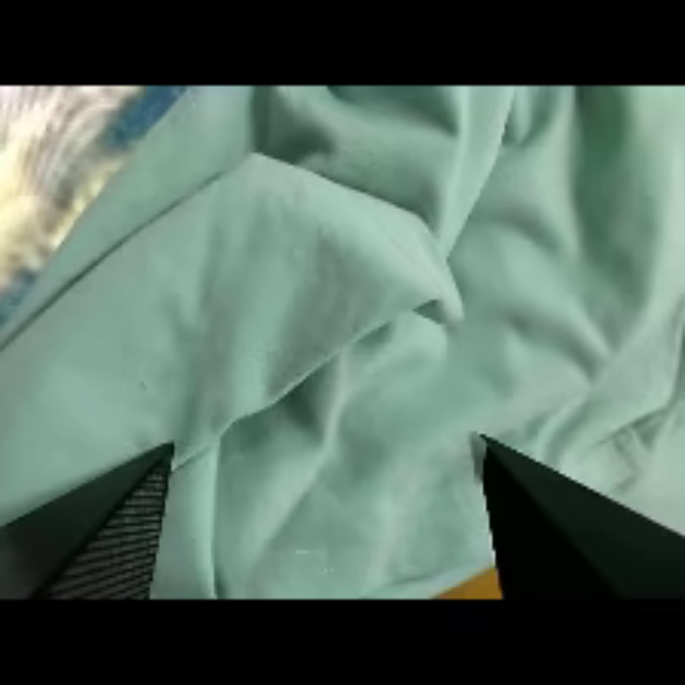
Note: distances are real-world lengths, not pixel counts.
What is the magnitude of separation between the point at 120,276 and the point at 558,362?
0.537ft

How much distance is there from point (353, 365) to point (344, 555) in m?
0.067

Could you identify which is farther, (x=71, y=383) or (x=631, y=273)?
(x=631, y=273)

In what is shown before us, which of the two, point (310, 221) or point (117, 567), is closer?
point (117, 567)

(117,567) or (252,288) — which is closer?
(117,567)

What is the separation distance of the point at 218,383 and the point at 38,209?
0.280 ft

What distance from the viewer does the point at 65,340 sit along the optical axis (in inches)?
7.78

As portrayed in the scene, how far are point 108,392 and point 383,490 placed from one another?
0.343ft

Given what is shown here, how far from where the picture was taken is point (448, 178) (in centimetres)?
21.6

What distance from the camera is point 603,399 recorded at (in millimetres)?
291

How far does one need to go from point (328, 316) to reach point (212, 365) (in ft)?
0.115

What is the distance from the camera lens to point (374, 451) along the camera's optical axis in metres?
0.256

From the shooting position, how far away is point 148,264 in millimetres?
203

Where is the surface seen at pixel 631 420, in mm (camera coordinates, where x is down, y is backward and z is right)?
(28, -306, 130)

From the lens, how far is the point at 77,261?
211 mm

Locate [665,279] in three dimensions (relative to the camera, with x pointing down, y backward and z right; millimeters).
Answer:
(-28, -280, 131)

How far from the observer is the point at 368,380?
0.250m

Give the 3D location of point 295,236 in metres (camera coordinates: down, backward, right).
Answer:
(-0.032, -0.204, -0.007)

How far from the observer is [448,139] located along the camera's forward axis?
217mm

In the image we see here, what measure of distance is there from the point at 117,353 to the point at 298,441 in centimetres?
6.7

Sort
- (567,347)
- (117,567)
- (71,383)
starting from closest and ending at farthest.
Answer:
(117,567) < (71,383) < (567,347)

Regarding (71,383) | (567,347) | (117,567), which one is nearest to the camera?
(117,567)

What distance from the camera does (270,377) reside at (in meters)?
0.207
